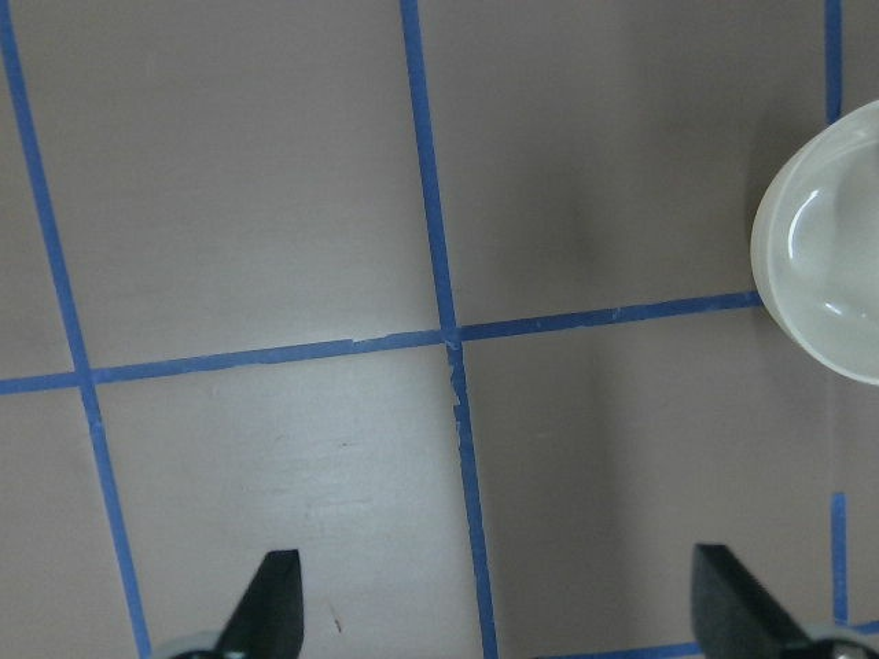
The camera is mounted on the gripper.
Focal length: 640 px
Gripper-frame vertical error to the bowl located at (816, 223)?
3.8 inches up
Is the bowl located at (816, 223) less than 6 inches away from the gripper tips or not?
no
